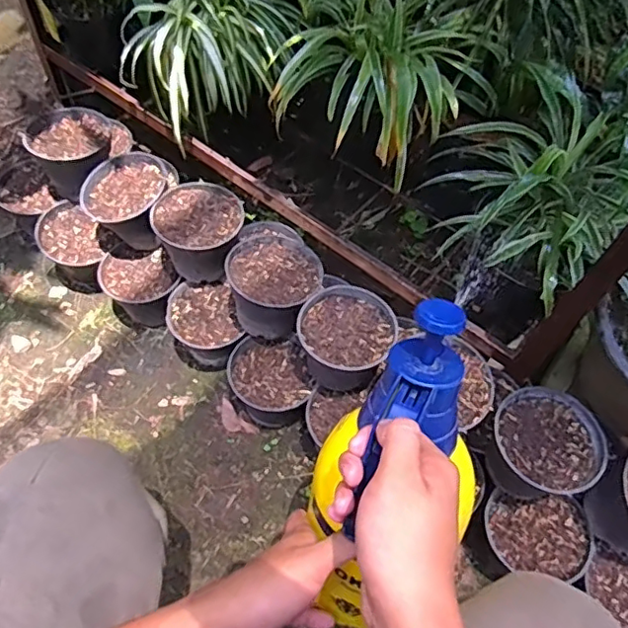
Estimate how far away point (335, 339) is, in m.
0.717
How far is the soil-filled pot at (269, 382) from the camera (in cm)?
82.3
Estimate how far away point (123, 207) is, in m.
0.811
